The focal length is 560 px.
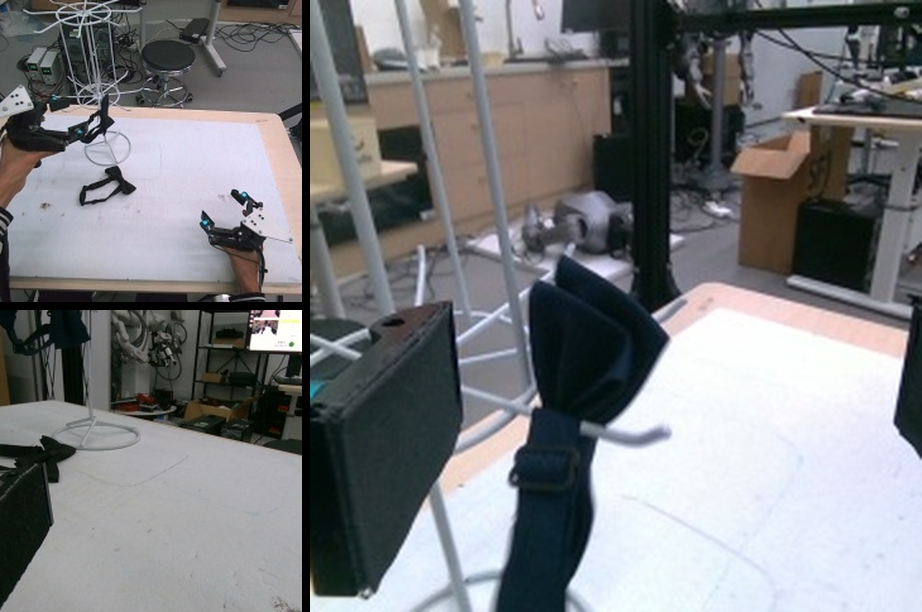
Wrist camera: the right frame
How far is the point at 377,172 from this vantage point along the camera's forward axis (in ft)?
4.866

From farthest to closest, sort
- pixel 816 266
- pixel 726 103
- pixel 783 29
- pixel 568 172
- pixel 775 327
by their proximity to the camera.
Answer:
pixel 726 103 > pixel 568 172 > pixel 816 266 > pixel 783 29 > pixel 775 327

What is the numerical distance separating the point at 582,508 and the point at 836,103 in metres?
2.219

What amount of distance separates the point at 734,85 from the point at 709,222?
3.966 ft

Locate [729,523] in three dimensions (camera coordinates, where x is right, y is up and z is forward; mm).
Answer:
(81, -155, 392)

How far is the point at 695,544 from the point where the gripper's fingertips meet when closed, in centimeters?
31.1

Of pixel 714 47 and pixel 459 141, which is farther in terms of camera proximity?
pixel 714 47

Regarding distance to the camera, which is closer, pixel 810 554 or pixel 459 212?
pixel 810 554

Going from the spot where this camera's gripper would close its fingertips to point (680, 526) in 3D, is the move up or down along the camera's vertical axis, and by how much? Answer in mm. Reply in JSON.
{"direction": "down", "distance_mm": 150}

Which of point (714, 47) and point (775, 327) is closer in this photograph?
point (775, 327)

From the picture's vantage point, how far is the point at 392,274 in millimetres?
2546

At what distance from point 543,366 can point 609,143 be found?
312.3cm

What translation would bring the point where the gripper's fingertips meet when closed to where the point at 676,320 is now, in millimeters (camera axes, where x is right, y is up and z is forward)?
(65, -10, 588)

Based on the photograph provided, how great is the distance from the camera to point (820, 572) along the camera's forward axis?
13.96 inches

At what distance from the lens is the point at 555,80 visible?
3.100 meters

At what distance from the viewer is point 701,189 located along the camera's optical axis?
3514 mm

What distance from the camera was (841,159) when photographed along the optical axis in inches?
92.90

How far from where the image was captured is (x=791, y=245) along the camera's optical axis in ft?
7.500

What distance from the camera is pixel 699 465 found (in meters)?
0.448

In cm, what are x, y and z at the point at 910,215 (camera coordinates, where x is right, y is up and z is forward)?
(102.0, 31.4, 189.1)

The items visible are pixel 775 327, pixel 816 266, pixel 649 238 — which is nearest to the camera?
pixel 775 327

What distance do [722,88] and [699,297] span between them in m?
3.020

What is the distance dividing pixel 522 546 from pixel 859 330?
1.972 feet

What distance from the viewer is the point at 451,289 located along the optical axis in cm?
237.7

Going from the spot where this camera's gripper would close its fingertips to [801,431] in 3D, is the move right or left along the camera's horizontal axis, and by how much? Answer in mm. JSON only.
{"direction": "right", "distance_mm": 150}

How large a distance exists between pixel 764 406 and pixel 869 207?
187.6 centimetres

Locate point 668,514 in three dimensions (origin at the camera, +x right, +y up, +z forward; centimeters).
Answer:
(3.8, -15.2, 40.4)
